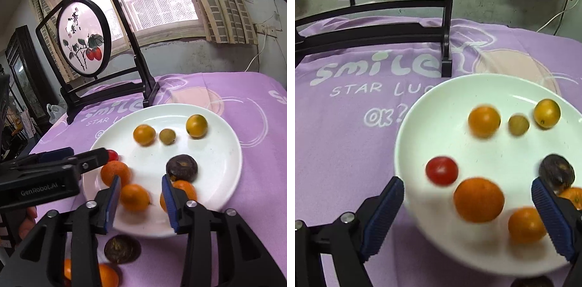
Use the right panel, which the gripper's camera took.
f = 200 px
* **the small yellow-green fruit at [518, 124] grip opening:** 2.7 cm
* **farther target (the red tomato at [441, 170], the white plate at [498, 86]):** the white plate
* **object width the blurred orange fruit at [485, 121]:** 3.5 cm
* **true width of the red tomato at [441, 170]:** 3.0 cm
